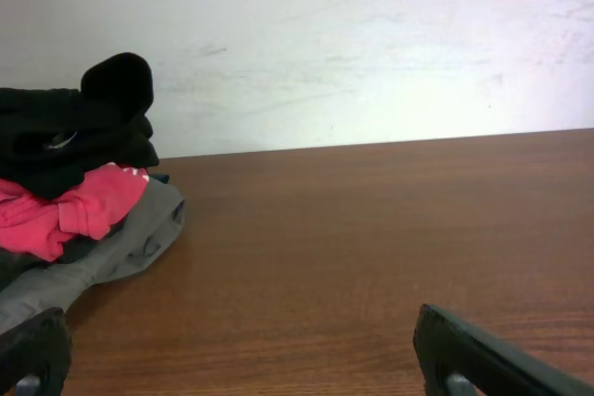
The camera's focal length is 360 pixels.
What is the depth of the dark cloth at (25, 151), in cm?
32.3
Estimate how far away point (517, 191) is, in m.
0.45
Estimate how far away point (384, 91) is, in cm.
57.6
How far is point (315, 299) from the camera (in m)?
0.32
